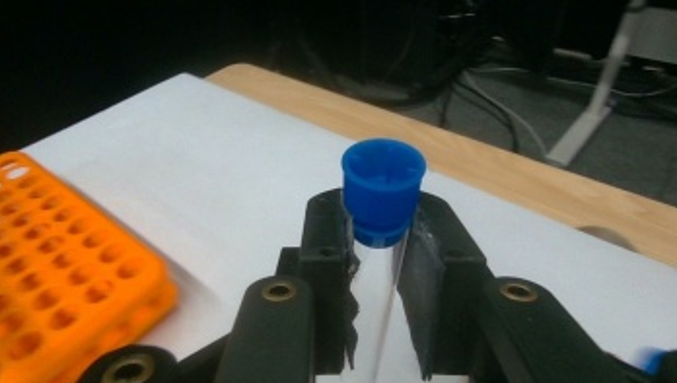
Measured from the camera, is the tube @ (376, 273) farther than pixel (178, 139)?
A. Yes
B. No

B

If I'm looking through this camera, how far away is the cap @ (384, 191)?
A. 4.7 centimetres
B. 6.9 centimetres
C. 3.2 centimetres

B

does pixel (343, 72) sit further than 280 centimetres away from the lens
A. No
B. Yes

A

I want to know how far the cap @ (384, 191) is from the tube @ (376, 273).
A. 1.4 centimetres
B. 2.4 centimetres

B

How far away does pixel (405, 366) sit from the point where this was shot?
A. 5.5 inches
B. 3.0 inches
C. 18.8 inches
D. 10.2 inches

D

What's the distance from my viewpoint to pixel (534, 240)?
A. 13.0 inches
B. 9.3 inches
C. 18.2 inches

A

